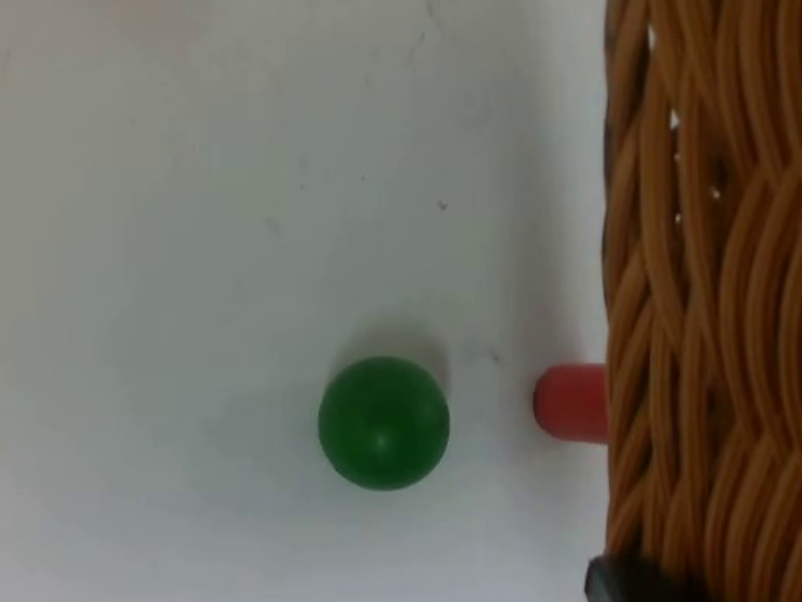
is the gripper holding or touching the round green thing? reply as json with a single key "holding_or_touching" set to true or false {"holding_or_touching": false}
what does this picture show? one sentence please a shiny green ball sits on a whitish surface, with a red rounded object poking out from beside a brown woven wicker item on the right.
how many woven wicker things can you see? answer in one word one
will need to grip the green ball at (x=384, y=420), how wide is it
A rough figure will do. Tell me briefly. The true width of the green ball at (x=384, y=420) is 4 cm.
